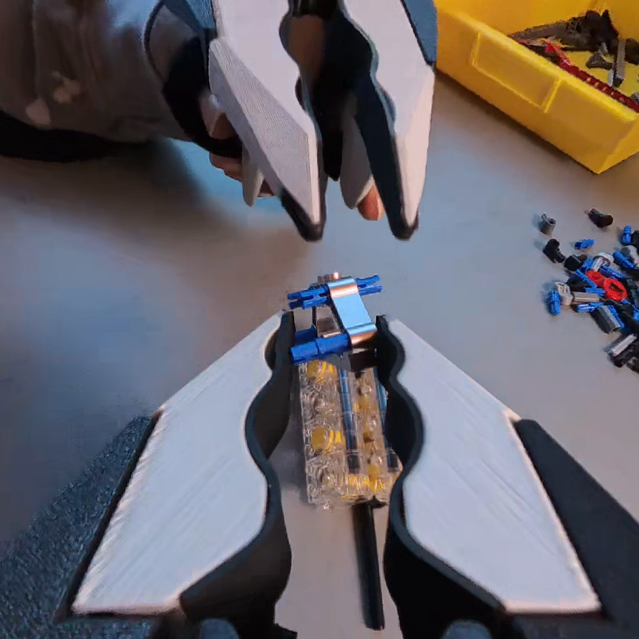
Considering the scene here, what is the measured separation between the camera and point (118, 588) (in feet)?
0.20

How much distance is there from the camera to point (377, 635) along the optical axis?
0.16 meters

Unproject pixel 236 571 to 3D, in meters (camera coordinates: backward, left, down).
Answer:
(-0.064, 0.011, 0.035)

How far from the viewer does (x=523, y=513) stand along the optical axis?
0.07 meters

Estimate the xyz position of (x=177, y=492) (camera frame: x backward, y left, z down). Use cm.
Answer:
(-7.7, 2.3, 2.9)

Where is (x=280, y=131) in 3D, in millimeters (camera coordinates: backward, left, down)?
(-141, 10, -50)

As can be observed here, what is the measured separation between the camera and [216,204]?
0.30 metres

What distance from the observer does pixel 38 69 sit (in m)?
0.29

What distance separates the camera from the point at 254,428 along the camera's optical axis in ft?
0.30

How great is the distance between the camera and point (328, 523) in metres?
0.18

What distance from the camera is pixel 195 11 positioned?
155 mm

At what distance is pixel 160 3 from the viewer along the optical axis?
0.845 feet
